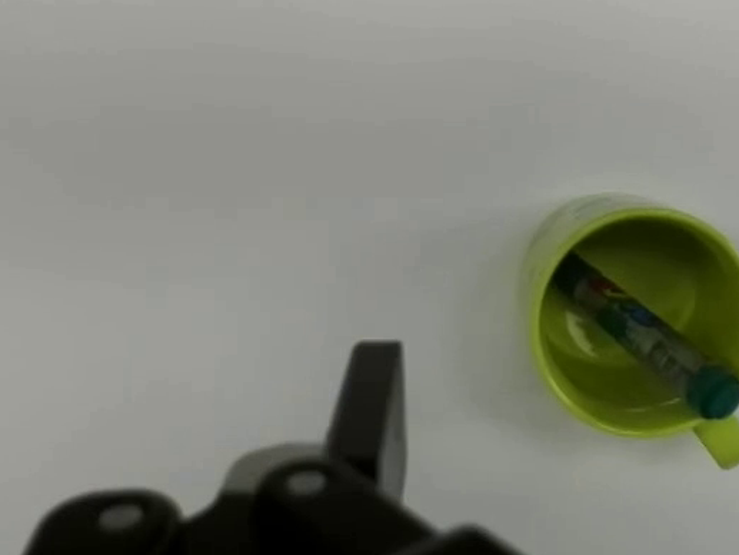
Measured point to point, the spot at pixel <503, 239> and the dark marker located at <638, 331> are 9.4 cm apart.
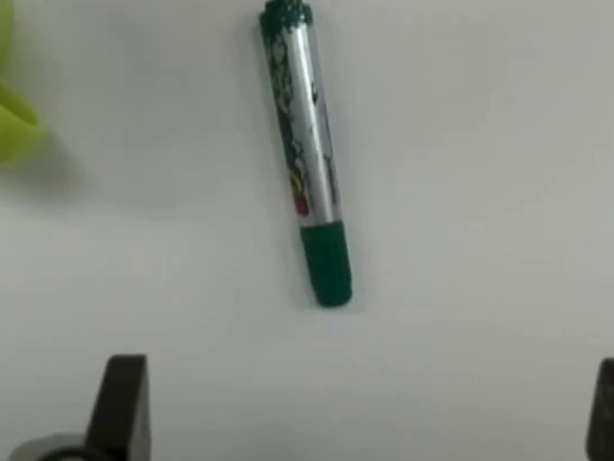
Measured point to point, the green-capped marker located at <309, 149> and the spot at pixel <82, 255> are 9.9 cm apart.
